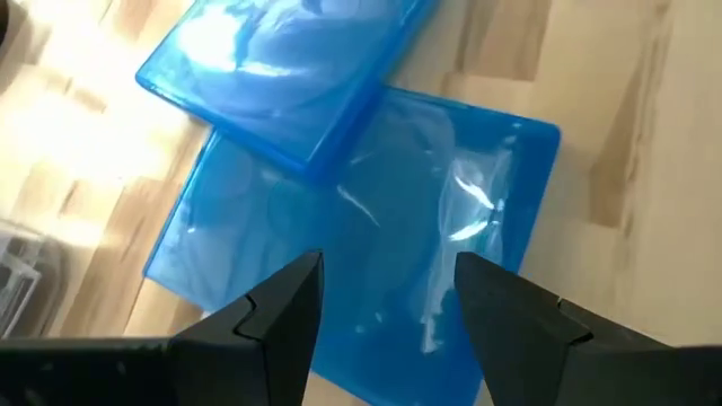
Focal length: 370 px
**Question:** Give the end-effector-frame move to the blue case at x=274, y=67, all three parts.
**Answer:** Should be 6 centimeters to the left, 6 centimeters up and 11 centimeters forward.

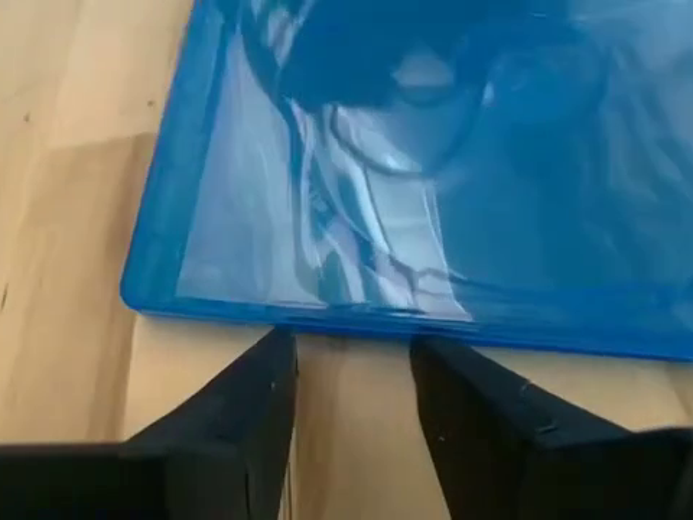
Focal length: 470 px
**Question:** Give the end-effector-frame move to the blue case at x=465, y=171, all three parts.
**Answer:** Should be 3 centimeters to the right, 4 centimeters up and 3 centimeters forward.

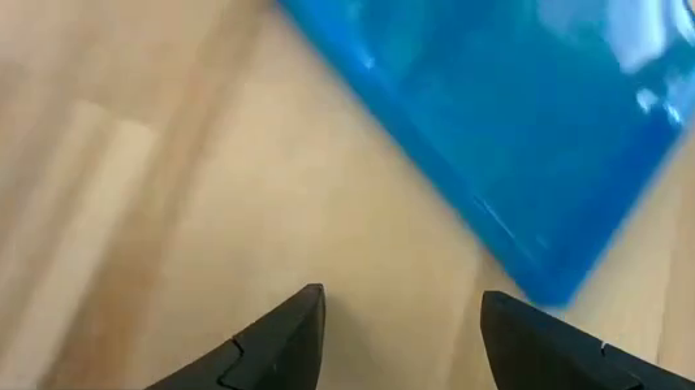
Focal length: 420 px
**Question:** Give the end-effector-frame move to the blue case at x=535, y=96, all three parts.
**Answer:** Should be 4 centimeters to the right, 5 centimeters up and 4 centimeters forward.

